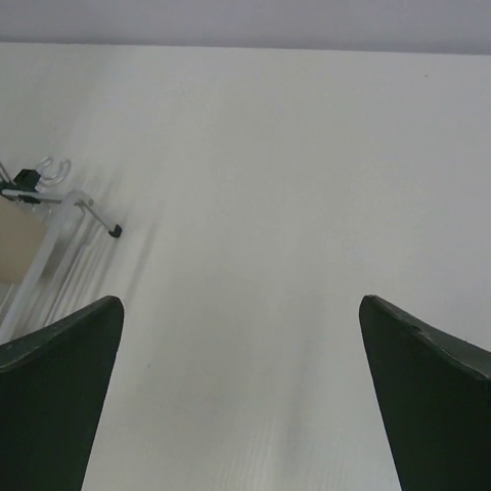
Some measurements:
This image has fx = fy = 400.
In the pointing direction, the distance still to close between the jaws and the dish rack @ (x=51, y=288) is 19 centimeters.
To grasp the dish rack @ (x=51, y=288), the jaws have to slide left.
